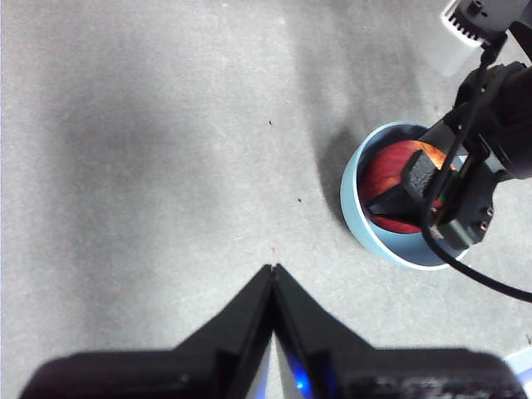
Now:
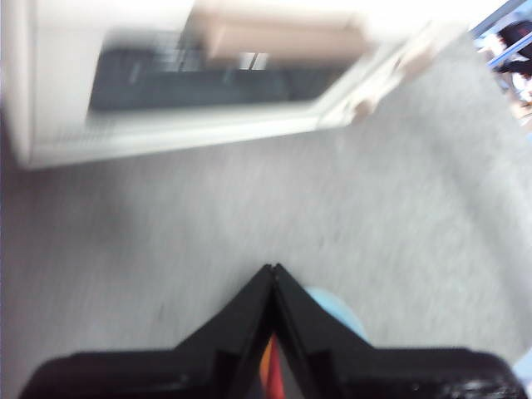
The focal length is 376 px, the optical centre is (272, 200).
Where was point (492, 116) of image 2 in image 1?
out of view
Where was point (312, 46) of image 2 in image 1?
out of view
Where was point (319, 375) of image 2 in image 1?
on the gripper
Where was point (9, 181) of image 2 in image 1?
out of view
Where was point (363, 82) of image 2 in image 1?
out of view
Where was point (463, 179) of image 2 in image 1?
out of view
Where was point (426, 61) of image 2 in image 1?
out of view
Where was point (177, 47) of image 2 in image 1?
out of view
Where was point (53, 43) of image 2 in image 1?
out of view
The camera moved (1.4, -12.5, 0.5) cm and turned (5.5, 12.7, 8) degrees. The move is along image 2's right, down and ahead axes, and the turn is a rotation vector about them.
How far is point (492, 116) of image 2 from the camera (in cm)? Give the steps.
Match in image 1: out of view, so can't triangulate
Depth ≈ 75.0 cm
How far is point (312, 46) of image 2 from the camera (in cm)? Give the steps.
Match in image 1: out of view, so can't triangulate
Depth ≈ 24.2 cm
